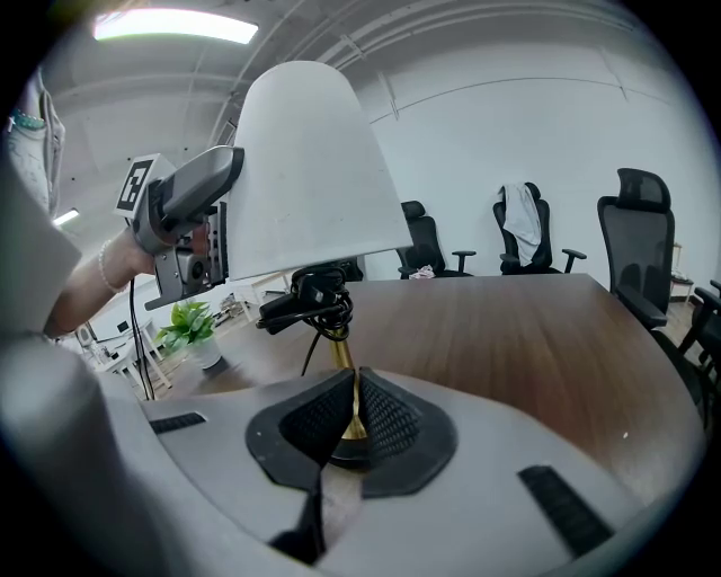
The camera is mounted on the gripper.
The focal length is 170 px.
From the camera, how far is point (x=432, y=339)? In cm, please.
approx. 31.6 cm

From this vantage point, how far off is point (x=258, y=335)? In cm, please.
approx. 52.8 cm

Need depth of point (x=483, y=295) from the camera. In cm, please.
approx. 40.4 cm

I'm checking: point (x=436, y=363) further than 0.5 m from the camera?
no

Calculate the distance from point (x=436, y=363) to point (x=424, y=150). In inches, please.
approx. 72.6 in

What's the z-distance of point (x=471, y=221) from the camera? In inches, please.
approx. 53.0 in

